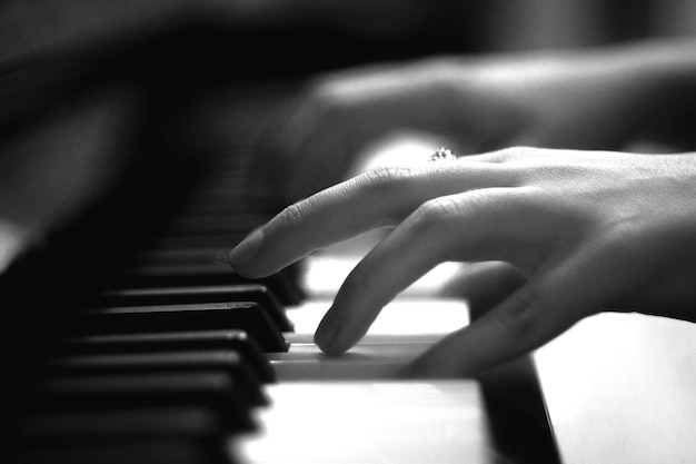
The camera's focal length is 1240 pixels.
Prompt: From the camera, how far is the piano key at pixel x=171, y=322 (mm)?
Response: 426 mm

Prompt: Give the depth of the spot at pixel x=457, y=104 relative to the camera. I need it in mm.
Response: 600 mm

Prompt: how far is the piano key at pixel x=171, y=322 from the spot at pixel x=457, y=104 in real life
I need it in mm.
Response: 228 mm

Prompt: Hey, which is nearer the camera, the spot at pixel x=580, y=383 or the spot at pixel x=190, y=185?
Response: the spot at pixel x=580, y=383

